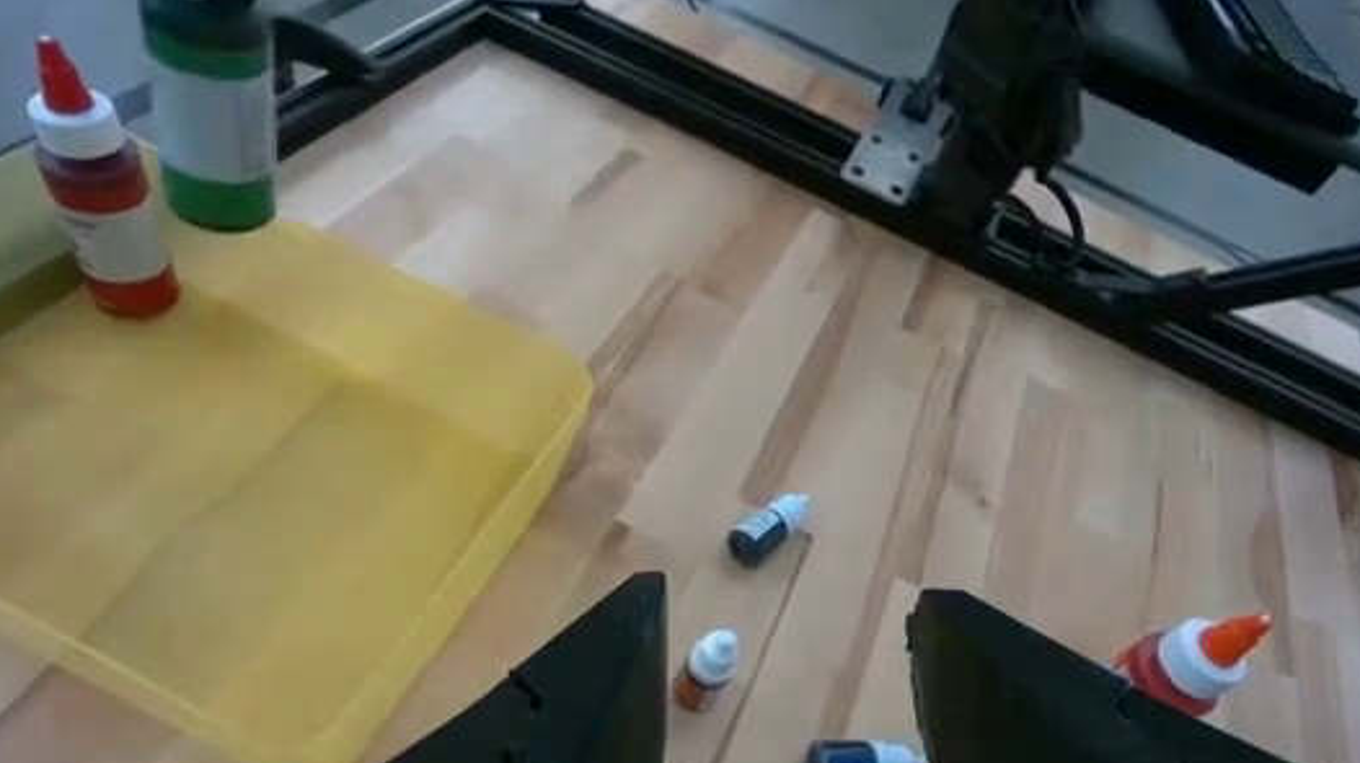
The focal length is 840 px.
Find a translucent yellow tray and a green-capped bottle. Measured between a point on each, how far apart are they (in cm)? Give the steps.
Translucent yellow tray: pixel (226, 495), depth ~ 34.3 cm
Green-capped bottle: pixel (208, 32), depth ~ 24.6 cm
Difference in the image plane ~ 15.0 cm
Depth difference = 34.3 - 24.6 = 9.7 cm
Total distance = sqrt(difference in the image plane**2 + depth difference**2) = sqrt(15.0**2 + 9.7**2) = 17.9 cm
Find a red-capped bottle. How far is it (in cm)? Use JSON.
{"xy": [86, 153], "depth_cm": 32.0}
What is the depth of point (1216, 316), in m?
0.60
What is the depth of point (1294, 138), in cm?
77.3
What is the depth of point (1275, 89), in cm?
75.5
